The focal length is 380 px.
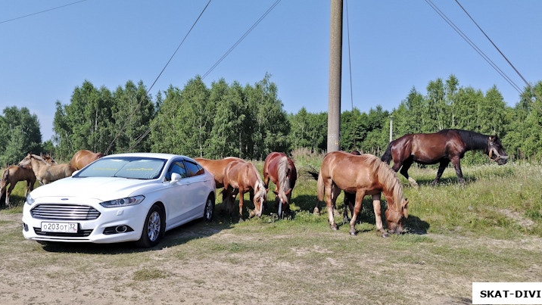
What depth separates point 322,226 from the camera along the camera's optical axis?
9.02 m

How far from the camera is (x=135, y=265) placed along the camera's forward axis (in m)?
5.76

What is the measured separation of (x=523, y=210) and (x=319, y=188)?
15.8 feet

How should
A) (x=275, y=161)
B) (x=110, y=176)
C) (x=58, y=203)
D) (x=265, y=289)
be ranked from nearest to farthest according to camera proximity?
(x=265, y=289)
(x=58, y=203)
(x=110, y=176)
(x=275, y=161)

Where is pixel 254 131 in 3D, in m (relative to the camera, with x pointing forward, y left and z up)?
(55.71, 2.35, 3.08)

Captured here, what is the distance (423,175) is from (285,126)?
42952mm

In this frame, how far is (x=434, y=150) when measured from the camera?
11544 mm

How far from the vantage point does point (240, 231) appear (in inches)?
339

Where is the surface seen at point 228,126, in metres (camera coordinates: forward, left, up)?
(49.58, 5.51, 3.42)

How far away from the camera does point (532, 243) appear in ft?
24.8

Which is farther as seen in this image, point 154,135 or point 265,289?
point 154,135

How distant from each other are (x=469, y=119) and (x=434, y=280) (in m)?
47.2

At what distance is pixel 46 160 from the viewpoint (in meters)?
13.4

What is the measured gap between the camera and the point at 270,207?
11186mm

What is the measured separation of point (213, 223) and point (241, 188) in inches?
43.8

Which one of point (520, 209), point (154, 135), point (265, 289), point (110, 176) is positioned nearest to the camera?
point (265, 289)

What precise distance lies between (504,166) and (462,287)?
35.5ft

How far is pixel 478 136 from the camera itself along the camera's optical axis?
1172 cm

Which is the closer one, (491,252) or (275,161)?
(491,252)

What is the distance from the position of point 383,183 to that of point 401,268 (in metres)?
2.45

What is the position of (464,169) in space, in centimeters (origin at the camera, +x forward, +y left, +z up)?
(1673, -846, -73)

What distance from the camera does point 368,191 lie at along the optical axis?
807 cm

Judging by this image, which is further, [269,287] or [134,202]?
[134,202]
